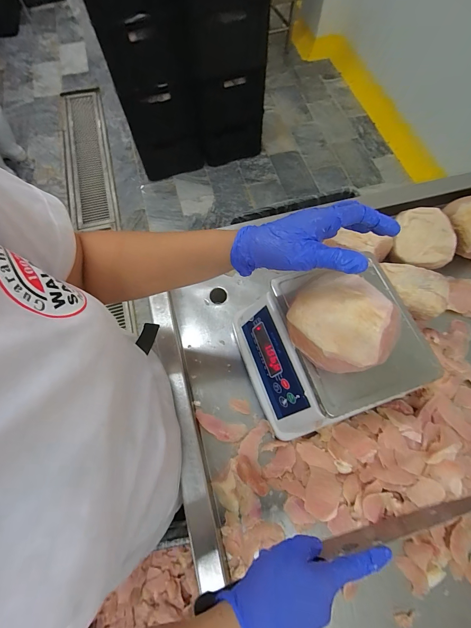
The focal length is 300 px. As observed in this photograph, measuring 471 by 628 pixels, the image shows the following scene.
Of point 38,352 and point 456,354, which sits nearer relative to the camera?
point 38,352

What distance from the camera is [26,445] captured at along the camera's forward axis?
6.65 inches

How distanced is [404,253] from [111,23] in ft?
4.693

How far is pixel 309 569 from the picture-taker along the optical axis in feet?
0.931

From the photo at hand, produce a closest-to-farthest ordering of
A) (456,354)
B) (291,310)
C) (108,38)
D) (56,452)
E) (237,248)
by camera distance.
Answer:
(56,452), (237,248), (291,310), (456,354), (108,38)

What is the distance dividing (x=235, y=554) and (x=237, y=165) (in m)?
1.878

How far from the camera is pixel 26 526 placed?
6.47 inches

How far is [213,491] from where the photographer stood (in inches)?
18.32

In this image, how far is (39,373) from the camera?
0.616ft

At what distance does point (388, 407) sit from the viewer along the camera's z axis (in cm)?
50.2

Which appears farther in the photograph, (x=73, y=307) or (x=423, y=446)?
(x=423, y=446)

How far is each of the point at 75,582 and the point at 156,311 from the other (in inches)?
15.76

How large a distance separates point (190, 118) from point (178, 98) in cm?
11.2

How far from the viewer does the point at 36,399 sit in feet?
0.592

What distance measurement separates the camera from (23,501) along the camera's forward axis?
164 millimetres

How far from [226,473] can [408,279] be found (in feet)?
1.465

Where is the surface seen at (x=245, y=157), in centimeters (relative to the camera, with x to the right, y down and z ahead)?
(6.3, -94.7, 181.0)

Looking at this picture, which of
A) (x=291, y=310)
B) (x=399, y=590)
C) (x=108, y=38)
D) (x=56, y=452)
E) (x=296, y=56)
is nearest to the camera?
(x=56, y=452)

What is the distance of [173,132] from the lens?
1613 mm

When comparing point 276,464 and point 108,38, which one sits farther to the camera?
point 108,38

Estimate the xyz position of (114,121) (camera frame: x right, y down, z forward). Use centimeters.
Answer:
(-81.6, -130.0, 202.1)

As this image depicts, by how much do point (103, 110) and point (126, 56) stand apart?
95.5 centimetres

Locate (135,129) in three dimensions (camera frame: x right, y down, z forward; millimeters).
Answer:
(-524, -966, 1565)
